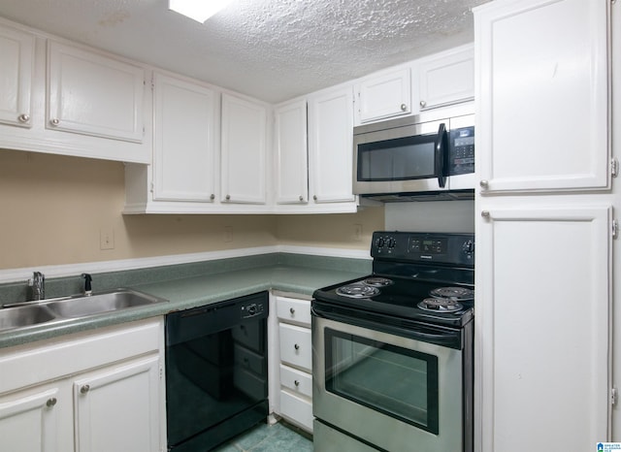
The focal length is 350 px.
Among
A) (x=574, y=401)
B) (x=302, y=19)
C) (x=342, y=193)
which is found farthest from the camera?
(x=342, y=193)

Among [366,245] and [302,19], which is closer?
[302,19]

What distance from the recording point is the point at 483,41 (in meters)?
1.40

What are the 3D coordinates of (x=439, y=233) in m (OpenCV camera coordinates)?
(0.74, 0.04, 1.99)

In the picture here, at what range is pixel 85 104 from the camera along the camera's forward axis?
1.71 metres

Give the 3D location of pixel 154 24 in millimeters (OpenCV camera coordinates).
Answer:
(-696, -899, 1546)

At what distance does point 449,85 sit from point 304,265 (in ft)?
5.50

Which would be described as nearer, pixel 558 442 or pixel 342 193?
pixel 558 442

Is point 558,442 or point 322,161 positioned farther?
point 322,161

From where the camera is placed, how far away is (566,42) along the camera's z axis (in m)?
1.23

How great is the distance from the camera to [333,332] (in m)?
1.77

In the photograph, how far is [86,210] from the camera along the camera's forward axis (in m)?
1.97

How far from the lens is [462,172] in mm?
1720

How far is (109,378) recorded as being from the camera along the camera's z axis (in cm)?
150

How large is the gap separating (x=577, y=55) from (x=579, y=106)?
176 mm

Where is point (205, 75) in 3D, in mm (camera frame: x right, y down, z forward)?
(-639, -915, 2100)

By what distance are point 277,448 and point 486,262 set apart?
1.54 metres

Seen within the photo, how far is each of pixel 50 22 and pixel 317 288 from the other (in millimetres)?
1773

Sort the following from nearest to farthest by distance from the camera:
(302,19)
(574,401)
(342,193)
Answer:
(574,401), (302,19), (342,193)

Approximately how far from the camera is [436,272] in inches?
77.7

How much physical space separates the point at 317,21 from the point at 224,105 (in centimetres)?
98

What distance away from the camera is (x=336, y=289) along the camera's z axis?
1903 mm

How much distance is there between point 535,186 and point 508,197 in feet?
0.32
